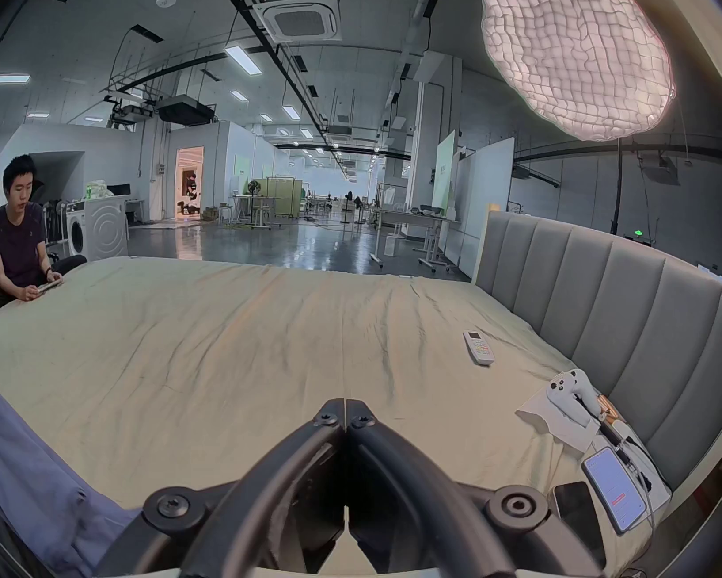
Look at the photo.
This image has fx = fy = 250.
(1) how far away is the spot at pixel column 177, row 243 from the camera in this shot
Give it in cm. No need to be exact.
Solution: The distance between the lens and the spot at pixel column 177, row 243 is 360 centimetres.
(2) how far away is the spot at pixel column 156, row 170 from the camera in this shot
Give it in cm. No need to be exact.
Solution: The distance between the lens and the spot at pixel column 156, row 170 is 501 centimetres.
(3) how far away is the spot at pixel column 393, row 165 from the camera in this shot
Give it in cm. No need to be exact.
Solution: The distance between the lens and the spot at pixel column 393, row 165 is 649 centimetres.
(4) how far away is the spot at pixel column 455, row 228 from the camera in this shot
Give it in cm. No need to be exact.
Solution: The distance between the lens and the spot at pixel column 455, row 228 is 375 centimetres.
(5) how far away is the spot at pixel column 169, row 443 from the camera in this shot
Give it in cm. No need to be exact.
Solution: The distance between the lens and the spot at pixel column 169, row 443 is 22 centimetres.
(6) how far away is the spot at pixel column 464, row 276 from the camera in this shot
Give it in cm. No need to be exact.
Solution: The distance between the lens and the spot at pixel column 464, row 276 is 323 centimetres.
